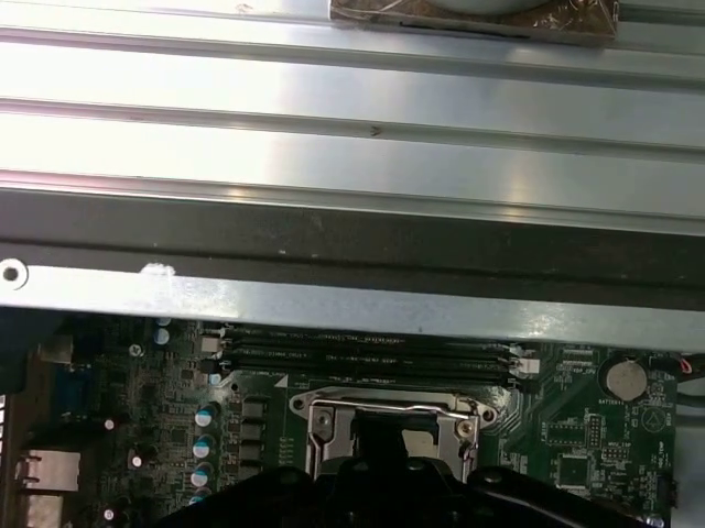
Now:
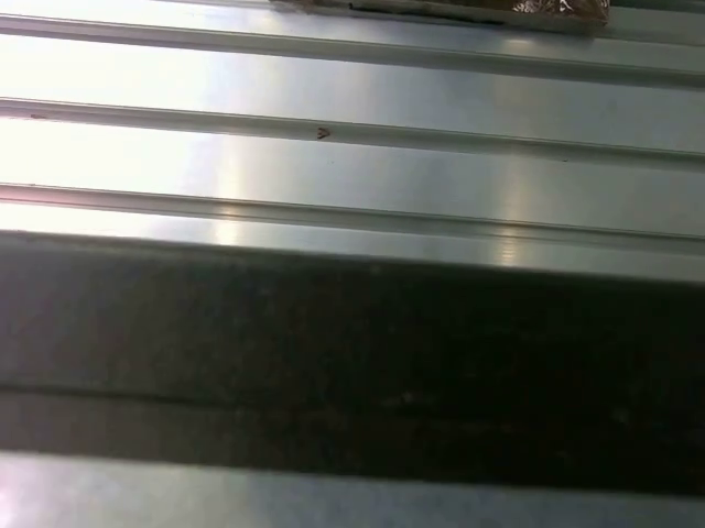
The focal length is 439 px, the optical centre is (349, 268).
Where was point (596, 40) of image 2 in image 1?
[606, 50]
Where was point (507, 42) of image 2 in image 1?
[532, 53]
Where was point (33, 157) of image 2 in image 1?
[138, 153]
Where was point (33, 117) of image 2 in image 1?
[132, 119]
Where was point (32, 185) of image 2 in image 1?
[139, 176]
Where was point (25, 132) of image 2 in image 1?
[131, 132]
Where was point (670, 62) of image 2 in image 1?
[669, 69]
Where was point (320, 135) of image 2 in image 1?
[373, 133]
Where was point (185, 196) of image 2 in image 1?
[265, 185]
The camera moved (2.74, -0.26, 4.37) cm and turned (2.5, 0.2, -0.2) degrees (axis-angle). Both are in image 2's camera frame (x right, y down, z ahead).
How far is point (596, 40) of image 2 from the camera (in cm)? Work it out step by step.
In image 1: (606, 50)
Lens distortion: small
With the camera's turn undone = (606, 50) rotated by (-2.5, -0.2, 0.2) degrees = (599, 75)
Disparity in y = 75 - 40 = 35 px
Pixels from centre = 75 - 268 = -193 px
Depth = (focal length · move down - pixels from centre · move ahead) / disparity = (439 · (-0.26) - (-193) · 4.37) / 35 = (-114.14 - (-843.41)) / 35 = 729.27 / 35 = 20.8 cm
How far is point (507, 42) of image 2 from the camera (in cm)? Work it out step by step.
In image 1: (532, 53)
Lens distortion: small
With the camera's turn undone = (532, 53) rotated by (-2.5, -0.2, 0.2) degrees = (527, 77)
Disparity in y = 77 - 42 = 35 px
Pixels from centre = 77 - 268 = -191 px
Depth = (focal length · move down - pixels from centre · move ahead) / disparity = (439 · (-0.26) - (-191) · 4.37) / 35 = (-114.14 - (-834.67)) / 35 = 720.53 / 35 = 20.6 cm
